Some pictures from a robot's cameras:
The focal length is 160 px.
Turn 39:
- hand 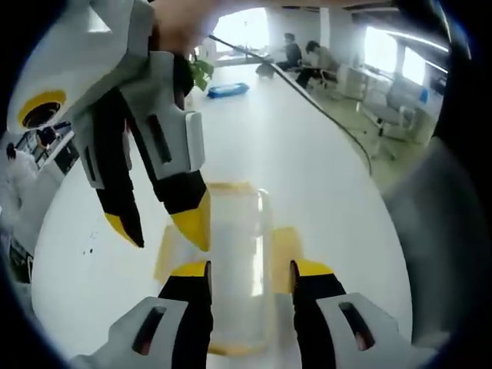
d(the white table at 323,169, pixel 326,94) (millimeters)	3122
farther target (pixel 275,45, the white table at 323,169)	pixel 275,45
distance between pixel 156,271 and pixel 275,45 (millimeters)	3406
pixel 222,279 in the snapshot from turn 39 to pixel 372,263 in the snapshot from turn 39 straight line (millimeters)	213
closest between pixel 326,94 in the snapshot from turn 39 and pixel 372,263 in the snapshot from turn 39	pixel 372,263 in the snapshot from turn 39
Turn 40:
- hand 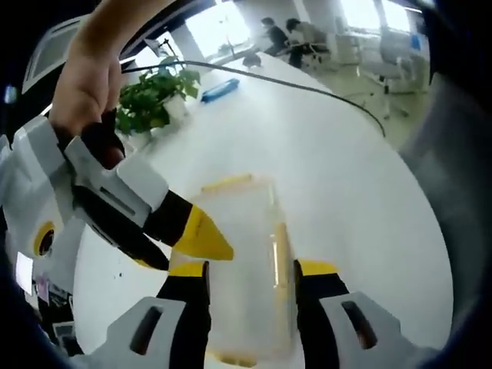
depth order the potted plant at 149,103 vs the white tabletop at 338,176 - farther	potted plant
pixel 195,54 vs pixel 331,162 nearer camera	pixel 331,162
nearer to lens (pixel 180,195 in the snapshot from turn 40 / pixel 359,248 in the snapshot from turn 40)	pixel 359,248 in the snapshot from turn 40
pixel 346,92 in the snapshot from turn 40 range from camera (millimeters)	1627
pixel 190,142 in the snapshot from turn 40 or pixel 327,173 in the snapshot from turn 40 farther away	pixel 190,142 in the snapshot from turn 40
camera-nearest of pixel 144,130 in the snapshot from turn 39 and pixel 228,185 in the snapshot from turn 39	pixel 144,130 in the snapshot from turn 39
